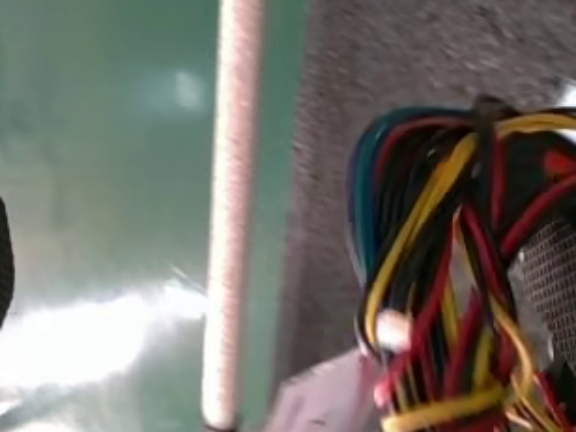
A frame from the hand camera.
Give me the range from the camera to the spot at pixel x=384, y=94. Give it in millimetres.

Roughly 522 mm.

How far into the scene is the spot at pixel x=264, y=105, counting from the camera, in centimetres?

Roughly 59.7 cm.

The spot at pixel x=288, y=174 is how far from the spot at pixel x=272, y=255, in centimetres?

Roughly 7.5 cm.

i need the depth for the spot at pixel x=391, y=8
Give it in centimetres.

Roughly 49.8 cm.

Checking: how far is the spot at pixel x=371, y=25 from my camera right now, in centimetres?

Roughly 51.3 cm.

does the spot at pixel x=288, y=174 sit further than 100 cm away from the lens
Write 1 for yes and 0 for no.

0

